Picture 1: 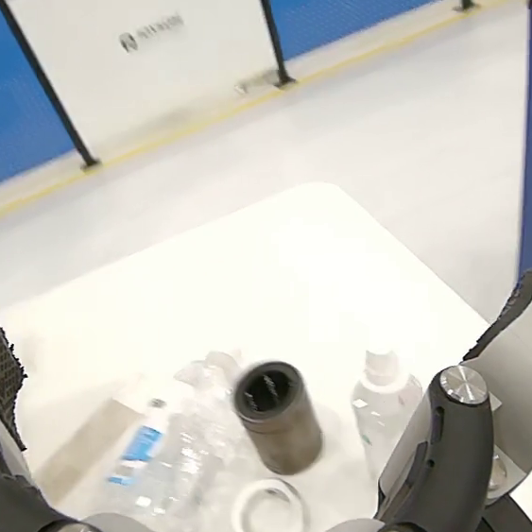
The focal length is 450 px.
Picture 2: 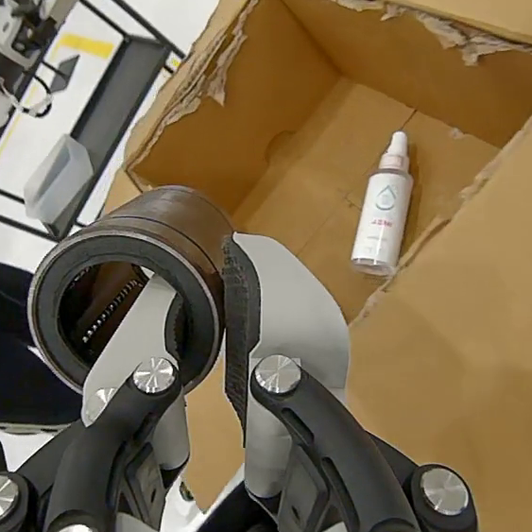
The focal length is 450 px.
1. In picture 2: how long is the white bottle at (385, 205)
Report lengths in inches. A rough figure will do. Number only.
6
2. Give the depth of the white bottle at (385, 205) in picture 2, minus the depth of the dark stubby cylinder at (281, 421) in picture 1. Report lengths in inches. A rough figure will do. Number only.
5
